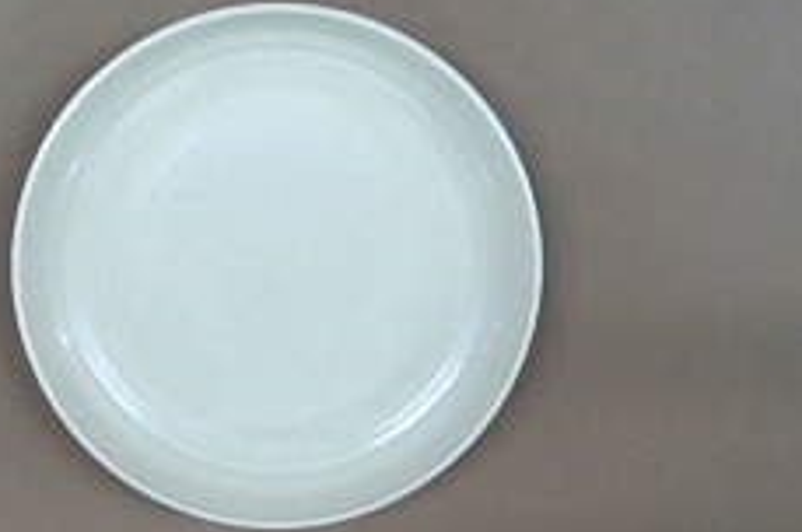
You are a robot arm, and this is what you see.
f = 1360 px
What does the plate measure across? 19.8cm
